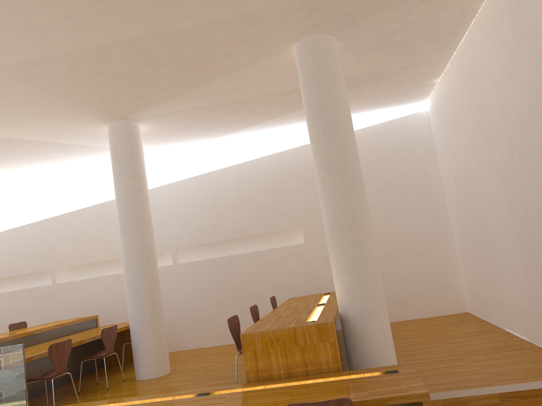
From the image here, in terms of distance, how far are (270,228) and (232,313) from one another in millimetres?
1474

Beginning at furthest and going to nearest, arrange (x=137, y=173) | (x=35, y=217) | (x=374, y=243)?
(x=35, y=217)
(x=137, y=173)
(x=374, y=243)

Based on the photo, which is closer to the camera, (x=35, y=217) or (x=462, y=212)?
(x=462, y=212)

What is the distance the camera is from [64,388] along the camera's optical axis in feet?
19.4

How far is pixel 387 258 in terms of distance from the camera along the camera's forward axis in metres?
7.17

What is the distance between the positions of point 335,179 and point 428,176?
3.52 metres

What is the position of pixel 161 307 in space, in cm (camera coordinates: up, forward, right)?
(-133, 592, -139)

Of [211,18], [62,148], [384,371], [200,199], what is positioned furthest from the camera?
[200,199]

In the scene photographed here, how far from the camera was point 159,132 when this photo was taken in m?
6.79

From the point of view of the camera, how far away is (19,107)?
5.37 metres

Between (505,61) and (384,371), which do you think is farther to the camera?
(505,61)

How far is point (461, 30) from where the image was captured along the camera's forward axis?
4752 mm

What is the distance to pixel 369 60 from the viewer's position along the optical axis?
5.19m

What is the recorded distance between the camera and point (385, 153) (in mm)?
7349

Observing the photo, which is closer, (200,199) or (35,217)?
(200,199)

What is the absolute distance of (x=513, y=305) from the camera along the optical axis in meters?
4.86

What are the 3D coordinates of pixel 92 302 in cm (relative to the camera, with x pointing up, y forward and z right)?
(-167, 789, -300)

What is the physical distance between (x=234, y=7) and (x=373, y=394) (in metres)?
3.05

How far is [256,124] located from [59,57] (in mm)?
3186

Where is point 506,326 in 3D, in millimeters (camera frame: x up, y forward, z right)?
(-1387, 5247, 2630)

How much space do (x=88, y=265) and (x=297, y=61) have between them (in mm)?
5619

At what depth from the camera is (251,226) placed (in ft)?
24.9

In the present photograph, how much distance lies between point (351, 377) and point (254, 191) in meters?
4.53
